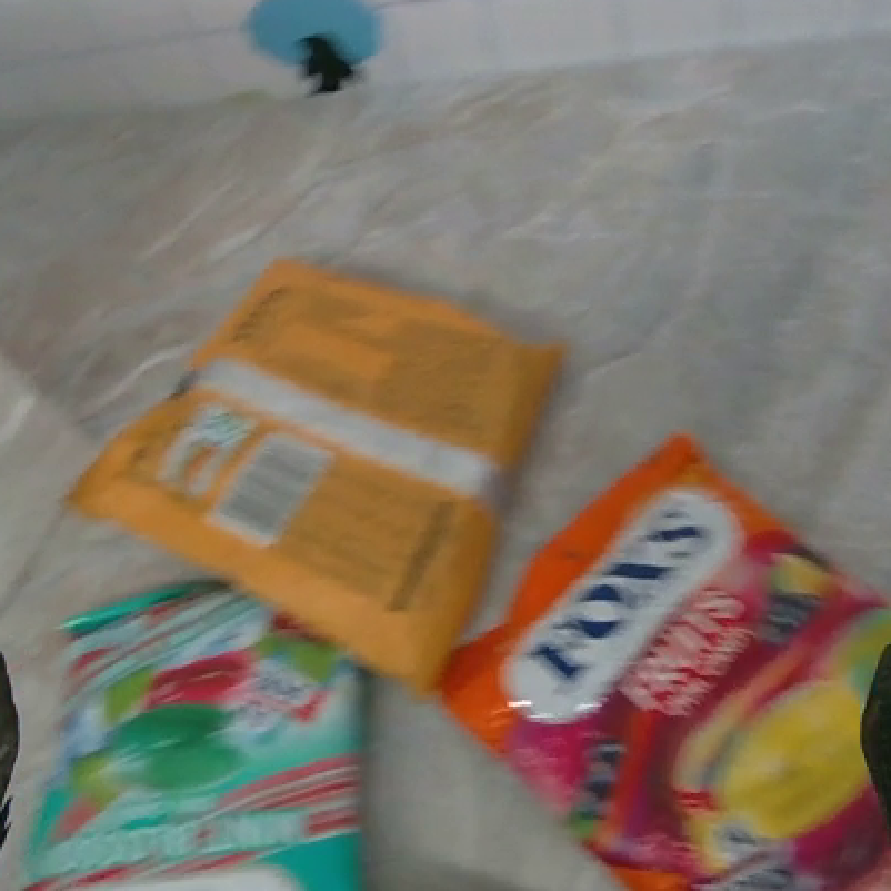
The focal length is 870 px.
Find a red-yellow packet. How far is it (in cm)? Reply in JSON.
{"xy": [749, 687], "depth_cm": 26.6}
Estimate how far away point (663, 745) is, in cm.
26.9
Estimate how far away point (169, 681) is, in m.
0.319
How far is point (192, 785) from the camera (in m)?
0.290
